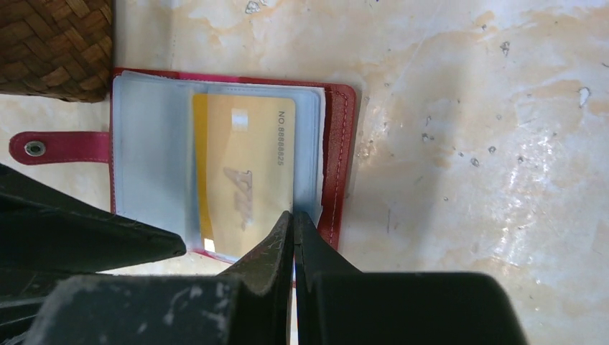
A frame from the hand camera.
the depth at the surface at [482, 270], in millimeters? 127
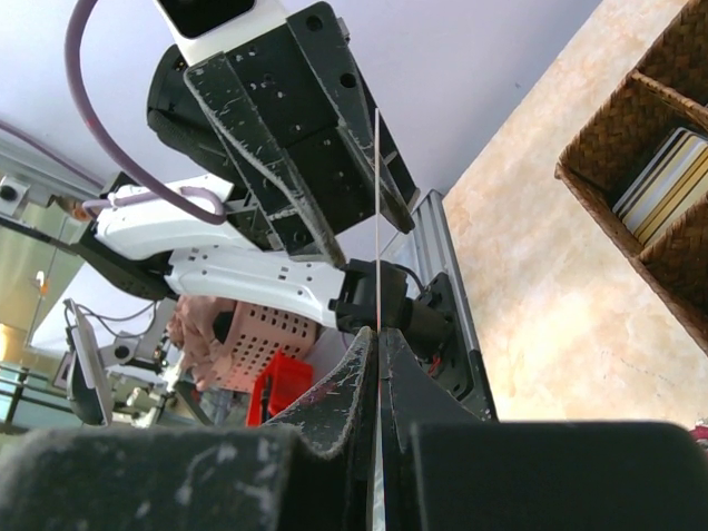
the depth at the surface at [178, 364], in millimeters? 1019
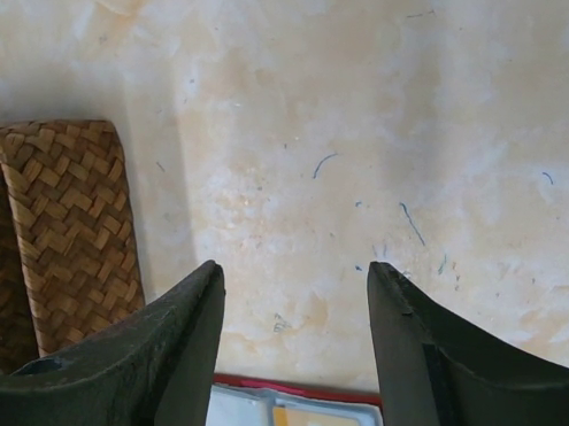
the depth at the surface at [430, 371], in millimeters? 77
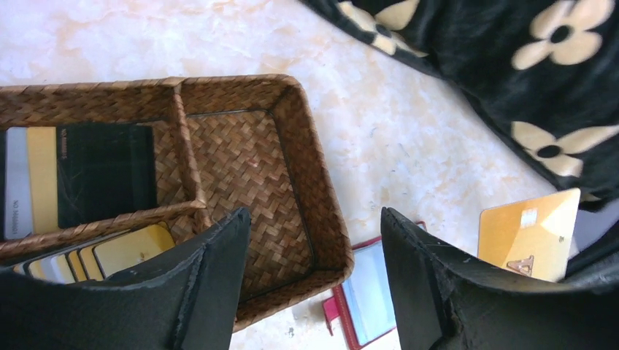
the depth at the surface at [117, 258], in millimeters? 246
